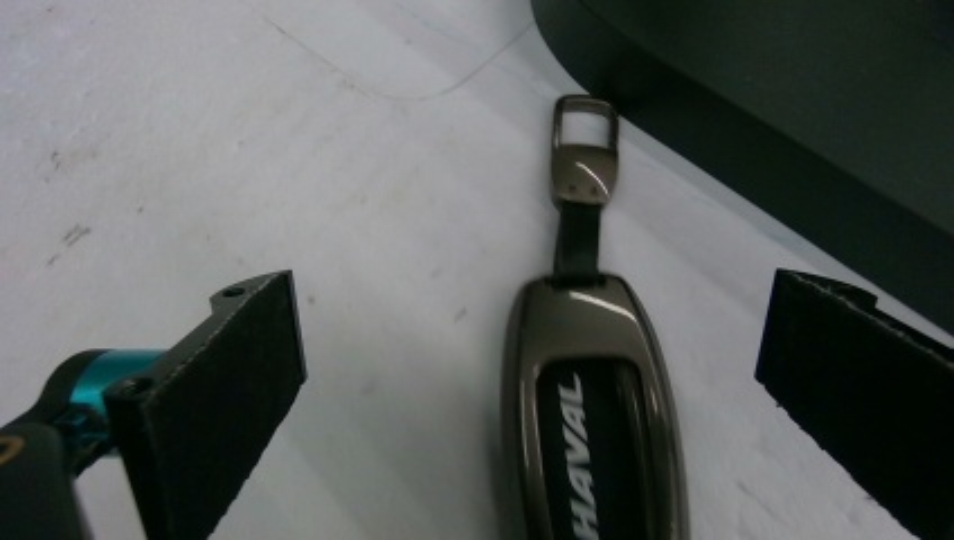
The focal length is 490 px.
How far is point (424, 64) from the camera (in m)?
0.174
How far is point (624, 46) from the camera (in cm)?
14.0
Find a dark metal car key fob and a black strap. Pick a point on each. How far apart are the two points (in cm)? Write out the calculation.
Dark metal car key fob: pixel (590, 433), depth ≈ 11.4 cm
Black strap: pixel (577, 239), depth ≈ 13.6 cm
Offset in the image plane ≈ 4.7 cm
Depth offset = 13.6 - 11.4 = 2.2 cm
Distance = sqrt(offset in the image plane^2 + depth offset^2) = sqrt(4.7^2 + 2.2^2) = 5.2 cm
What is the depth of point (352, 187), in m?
0.157
